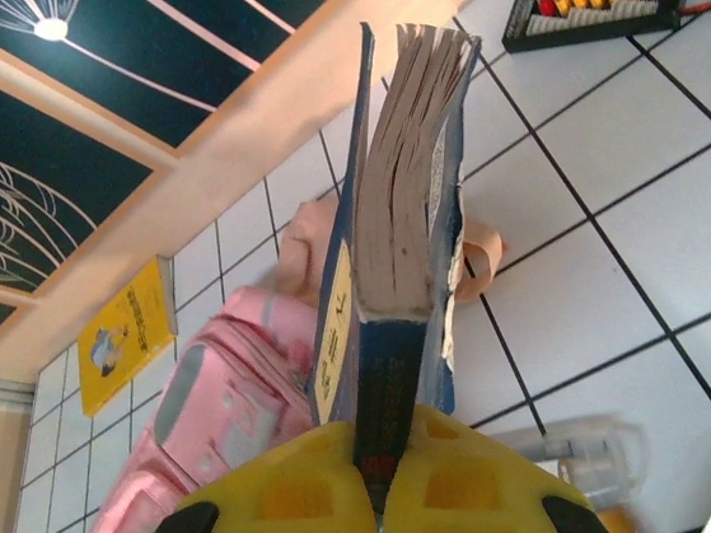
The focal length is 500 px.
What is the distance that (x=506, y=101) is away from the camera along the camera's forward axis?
452 millimetres

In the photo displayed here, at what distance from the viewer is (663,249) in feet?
1.077

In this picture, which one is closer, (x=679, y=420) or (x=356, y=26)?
(x=679, y=420)

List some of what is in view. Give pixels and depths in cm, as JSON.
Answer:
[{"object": "bag", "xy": [211, 407], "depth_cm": 46.7}, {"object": "book", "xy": [401, 202], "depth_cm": 7.2}]

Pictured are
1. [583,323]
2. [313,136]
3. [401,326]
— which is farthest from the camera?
[313,136]

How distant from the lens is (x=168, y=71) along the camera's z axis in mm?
517

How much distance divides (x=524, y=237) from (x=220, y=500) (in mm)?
368

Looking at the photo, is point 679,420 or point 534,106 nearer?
point 679,420

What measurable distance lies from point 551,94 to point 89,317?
74.7cm

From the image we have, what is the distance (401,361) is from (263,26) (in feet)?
1.683

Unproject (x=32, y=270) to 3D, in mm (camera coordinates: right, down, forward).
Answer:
(-451, 5, 702)

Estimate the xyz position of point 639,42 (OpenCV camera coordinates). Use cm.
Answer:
(22.4, -17.7, 38.8)

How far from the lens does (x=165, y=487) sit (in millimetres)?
474

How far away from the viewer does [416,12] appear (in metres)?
0.522

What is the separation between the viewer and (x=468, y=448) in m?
0.076

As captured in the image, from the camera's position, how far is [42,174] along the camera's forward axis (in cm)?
58.2

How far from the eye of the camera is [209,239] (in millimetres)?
693

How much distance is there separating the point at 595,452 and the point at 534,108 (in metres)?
0.279
